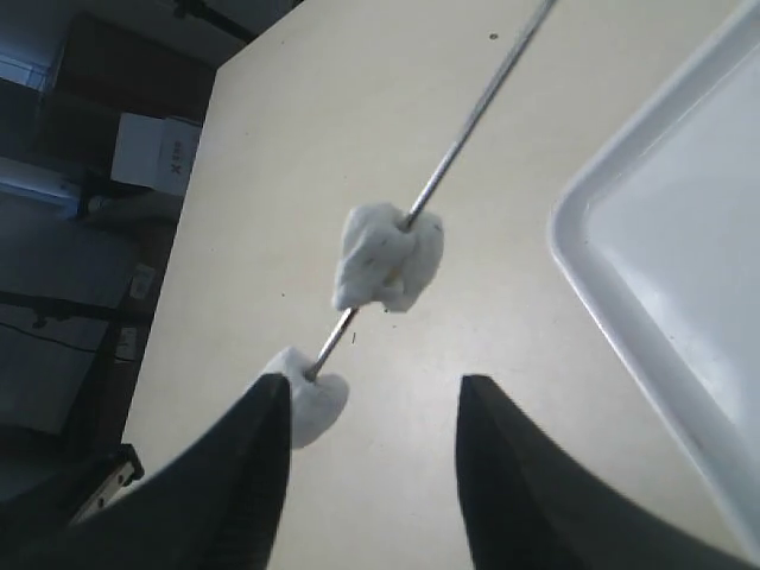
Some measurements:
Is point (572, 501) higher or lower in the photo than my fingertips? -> Lower.
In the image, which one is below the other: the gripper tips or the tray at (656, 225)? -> The gripper tips.
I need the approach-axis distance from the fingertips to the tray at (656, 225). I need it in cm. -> Approx. 16.2 centimeters.
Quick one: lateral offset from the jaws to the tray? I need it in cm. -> 13.3 centimeters to the right.
